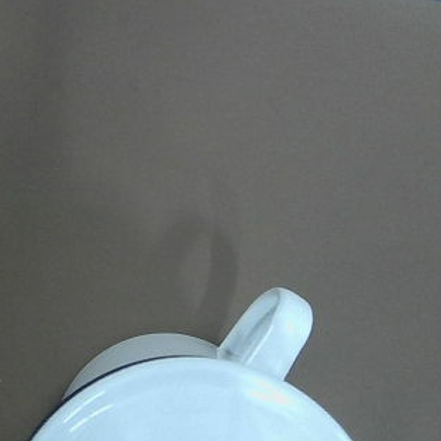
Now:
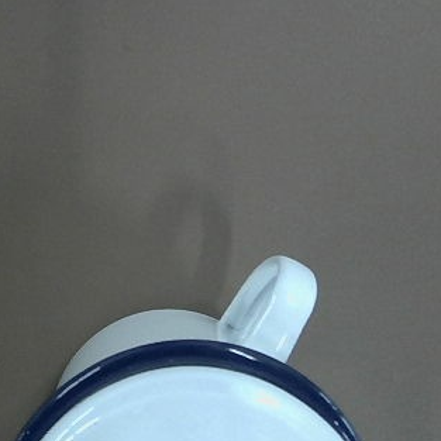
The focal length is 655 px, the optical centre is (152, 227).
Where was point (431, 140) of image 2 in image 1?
[420, 184]
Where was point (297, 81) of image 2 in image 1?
[296, 124]
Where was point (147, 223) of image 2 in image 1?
[149, 254]
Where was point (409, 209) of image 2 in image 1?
[397, 249]
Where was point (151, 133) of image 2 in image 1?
[156, 169]
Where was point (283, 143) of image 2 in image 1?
[281, 182]
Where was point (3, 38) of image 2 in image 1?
[18, 74]
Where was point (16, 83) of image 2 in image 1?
[29, 117]
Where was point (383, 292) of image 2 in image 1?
[371, 327]
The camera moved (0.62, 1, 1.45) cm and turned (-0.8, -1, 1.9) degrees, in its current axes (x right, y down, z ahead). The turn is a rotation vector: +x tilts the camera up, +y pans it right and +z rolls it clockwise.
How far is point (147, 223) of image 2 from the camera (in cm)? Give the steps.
In image 1: (149, 254)
Lens distortion: small
Corrected for the turn = (149, 254) rotated by (0.8, 1, -1.9) degrees = (161, 245)
Shift in y = 245 − 223 = 22 px
Pixels from centre = 245 − 227 = 18 px
Depth = (focal length × move down − pixels from centre × move ahead) ÷ shift = (655 × 1 − 18 × 1.45) ÷ 22 = (655 − 26.1) ÷ 22 = 628.9 ÷ 22 = 28.6 cm
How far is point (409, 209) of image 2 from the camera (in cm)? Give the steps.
In image 1: (397, 249)
Lens distortion: small
Corrected for the turn = (397, 249) rotated by (0.8, 1, -1.9) degrees = (410, 232)
Shift in y = 232 − 209 = 23 px
Pixels from centre = 232 − 227 = 5 px
Depth = (focal length × move down − pixels from centre × move ahead) ÷ shift = (655 × 1 − 5 × 1.45) ÷ 23 = (655 − 7.25) ÷ 23 = 647.75 ÷ 23 = 28.2 cm
